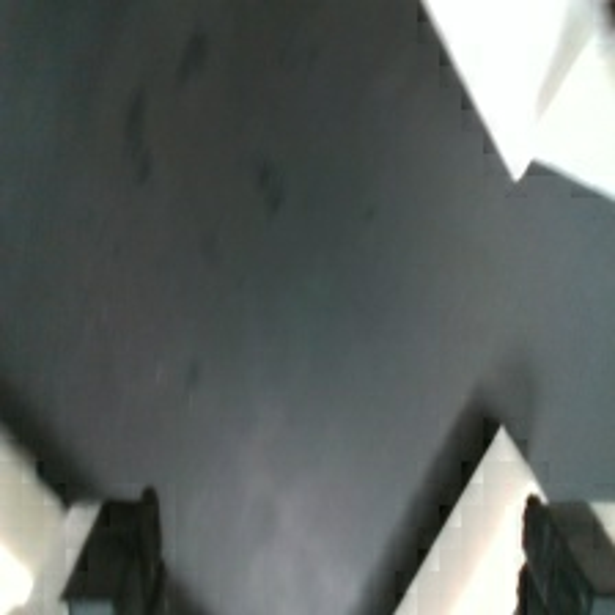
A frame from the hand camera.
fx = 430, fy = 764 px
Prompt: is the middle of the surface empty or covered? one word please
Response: empty

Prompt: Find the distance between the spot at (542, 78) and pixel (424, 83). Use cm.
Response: 4.9 centimetres.

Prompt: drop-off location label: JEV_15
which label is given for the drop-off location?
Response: the drop-off location label is JEV_15.

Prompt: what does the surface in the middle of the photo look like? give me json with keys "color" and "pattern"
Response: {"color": "dark grey", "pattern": "mostly plain with a few faint smudges"}

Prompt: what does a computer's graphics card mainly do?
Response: renders images for the display

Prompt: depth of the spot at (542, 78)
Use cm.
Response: 18.2 centimetres.

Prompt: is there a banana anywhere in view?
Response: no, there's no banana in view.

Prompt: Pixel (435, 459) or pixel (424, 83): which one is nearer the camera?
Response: Pixel (424, 83).

